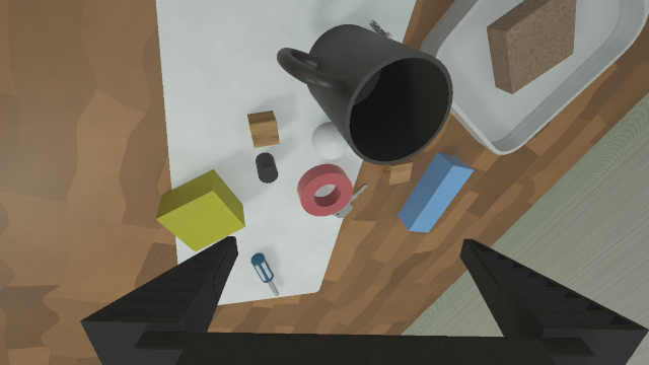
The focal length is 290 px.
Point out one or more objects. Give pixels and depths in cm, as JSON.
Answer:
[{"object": "ball", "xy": [329, 141], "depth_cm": 26.5}, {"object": "block", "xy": [201, 211], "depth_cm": 26.7}, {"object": "mug", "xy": [385, 101], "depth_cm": 25.9}, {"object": "cube", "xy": [264, 129], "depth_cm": 25.1}, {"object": "cap", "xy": [266, 167], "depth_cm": 26.9}, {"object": "bolt", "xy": [379, 29], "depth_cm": 24.7}]

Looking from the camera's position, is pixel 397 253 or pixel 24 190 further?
pixel 397 253

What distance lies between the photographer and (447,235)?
481 millimetres

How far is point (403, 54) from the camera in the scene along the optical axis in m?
0.162

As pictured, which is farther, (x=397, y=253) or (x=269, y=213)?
(x=397, y=253)

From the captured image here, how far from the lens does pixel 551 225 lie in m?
0.541

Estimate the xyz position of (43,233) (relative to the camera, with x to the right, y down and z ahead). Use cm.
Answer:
(-26.9, 4.9, 27.4)

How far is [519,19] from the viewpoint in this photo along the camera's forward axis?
0.259 metres

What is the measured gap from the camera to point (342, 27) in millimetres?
233

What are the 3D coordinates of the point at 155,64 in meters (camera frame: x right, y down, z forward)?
(-0.130, -0.091, 0.221)

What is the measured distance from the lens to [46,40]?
0.638 ft

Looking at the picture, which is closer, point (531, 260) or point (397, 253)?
point (397, 253)

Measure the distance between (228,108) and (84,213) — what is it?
174 millimetres

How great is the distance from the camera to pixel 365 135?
0.237 meters

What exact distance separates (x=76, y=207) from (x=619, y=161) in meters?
0.762

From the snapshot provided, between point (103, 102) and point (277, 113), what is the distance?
137 mm

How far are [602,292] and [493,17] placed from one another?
47.8 centimetres

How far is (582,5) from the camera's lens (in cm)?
29.5
